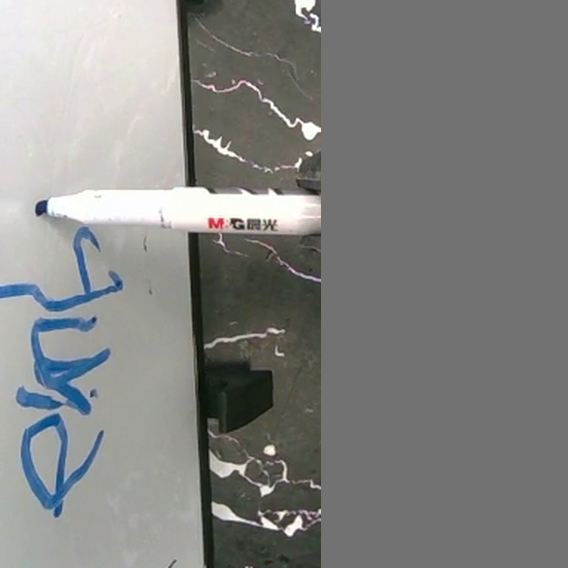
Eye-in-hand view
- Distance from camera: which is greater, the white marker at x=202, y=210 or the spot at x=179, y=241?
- I'd go with the spot at x=179, y=241.
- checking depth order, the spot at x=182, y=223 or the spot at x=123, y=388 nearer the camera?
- That would be the spot at x=182, y=223.
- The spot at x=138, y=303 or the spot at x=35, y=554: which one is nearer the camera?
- The closer one is the spot at x=35, y=554.
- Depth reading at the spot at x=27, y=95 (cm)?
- It's 15 cm away.
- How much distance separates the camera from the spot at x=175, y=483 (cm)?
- The spot at x=175, y=483 sits about 20 cm away.
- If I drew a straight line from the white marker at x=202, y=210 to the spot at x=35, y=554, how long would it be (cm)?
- About 8 cm.
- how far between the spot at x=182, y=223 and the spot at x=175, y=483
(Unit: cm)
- Roughly 10 cm.
